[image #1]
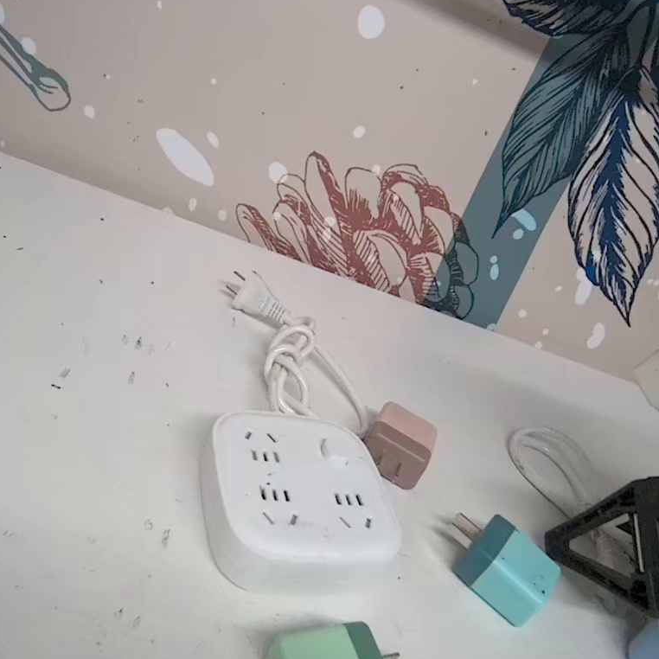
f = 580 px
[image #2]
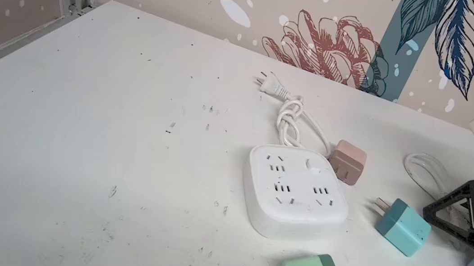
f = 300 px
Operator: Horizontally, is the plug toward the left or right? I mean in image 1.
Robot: right
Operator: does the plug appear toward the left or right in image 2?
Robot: right
